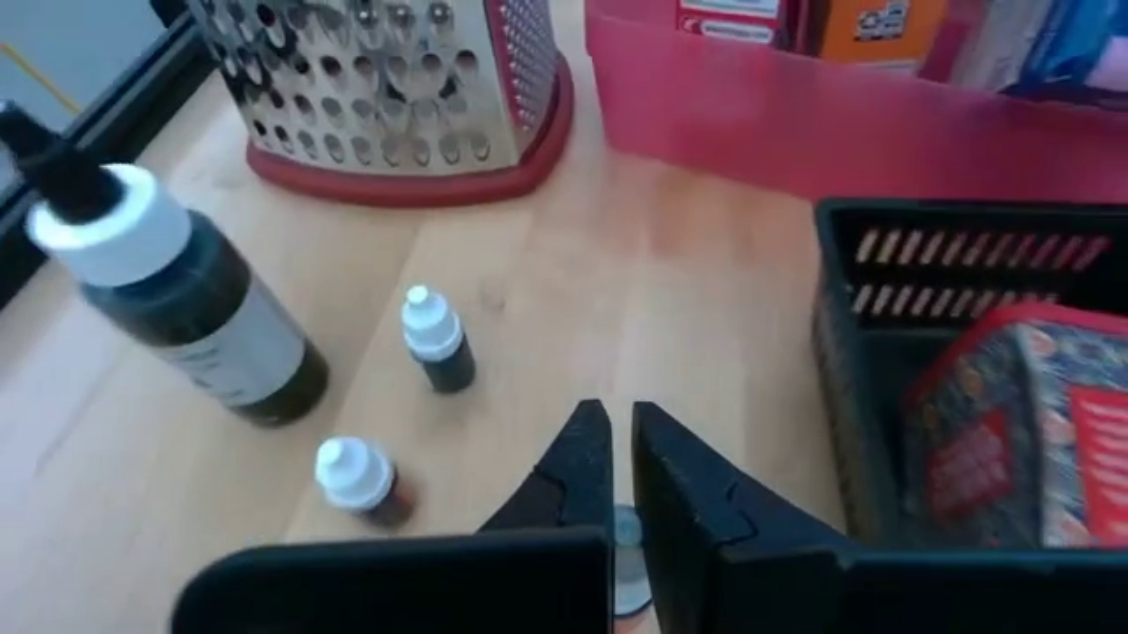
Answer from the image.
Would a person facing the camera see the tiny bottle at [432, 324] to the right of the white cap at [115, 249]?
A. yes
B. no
B. no
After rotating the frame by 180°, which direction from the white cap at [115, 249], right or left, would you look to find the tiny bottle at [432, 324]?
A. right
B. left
B. left
